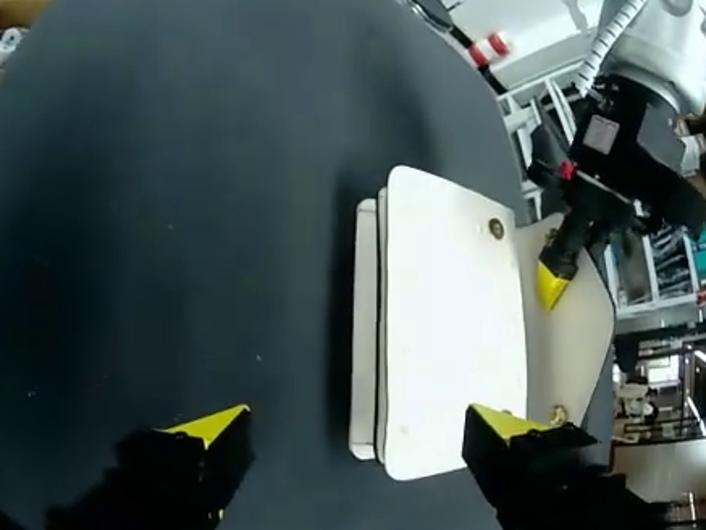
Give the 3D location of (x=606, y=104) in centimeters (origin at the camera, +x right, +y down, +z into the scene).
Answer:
(16.8, -11.1, 16.4)

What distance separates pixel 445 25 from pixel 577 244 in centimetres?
140.5

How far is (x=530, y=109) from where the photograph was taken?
106.2cm

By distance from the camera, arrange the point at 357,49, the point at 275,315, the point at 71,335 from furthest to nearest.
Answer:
the point at 357,49
the point at 275,315
the point at 71,335

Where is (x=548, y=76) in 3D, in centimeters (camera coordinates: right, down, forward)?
(204.2, -202.9, 278.9)

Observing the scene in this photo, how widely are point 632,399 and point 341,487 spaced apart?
6433mm

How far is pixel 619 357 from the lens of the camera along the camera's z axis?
132.1cm

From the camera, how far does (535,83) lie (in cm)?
290.9

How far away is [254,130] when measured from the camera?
22.0 centimetres

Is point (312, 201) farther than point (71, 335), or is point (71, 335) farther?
point (312, 201)

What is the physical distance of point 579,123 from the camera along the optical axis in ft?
0.646

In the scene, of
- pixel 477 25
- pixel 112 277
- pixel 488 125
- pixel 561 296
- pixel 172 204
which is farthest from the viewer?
pixel 477 25

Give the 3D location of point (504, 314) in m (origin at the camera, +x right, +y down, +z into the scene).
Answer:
(0.116, 0.037, 0.242)

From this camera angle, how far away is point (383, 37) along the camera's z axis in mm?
373

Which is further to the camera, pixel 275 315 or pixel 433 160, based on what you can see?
pixel 433 160

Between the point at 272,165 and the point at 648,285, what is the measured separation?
2.944 m

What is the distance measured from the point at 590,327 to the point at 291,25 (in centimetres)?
36.9

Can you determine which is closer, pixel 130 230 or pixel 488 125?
pixel 130 230

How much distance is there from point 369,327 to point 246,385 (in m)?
0.085

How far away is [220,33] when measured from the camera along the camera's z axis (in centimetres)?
21.3

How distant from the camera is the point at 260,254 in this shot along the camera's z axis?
0.205m

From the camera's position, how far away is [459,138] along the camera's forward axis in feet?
1.429

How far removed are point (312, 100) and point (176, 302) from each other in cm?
19.6
